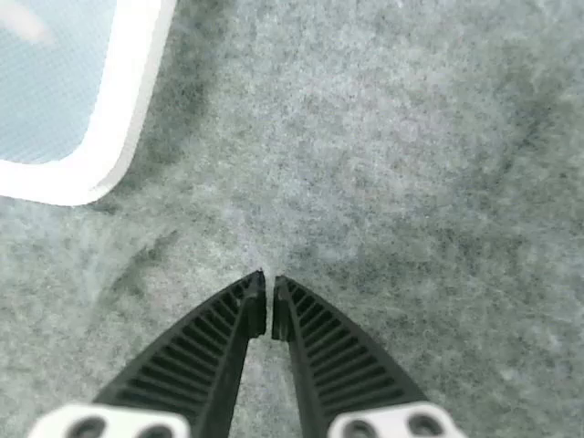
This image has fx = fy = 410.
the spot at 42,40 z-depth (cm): 15
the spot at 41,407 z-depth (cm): 13
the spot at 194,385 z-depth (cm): 8
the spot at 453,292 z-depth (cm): 13
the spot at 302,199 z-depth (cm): 14
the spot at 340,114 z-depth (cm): 14
